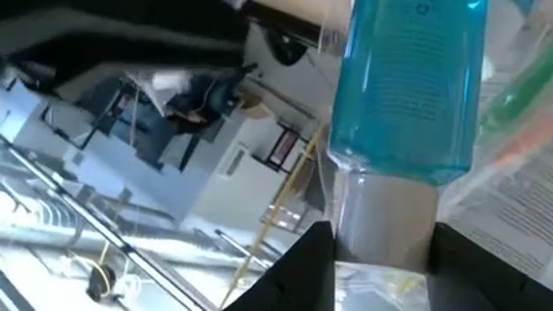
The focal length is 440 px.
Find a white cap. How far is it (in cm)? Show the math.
Location: (387, 216)
Edges: (338, 215), (433, 228)
Apparent size = sqrt((433 - 338)^2 + (228 - 215)^2) = 96 px
Actual size: about 2.1 cm
Distance = focal length * actual size / apparent size = 440 * 2.1 / 96 = 9.6 cm
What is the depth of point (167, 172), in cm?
416.2
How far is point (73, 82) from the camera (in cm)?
17.8
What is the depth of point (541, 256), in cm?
23.5
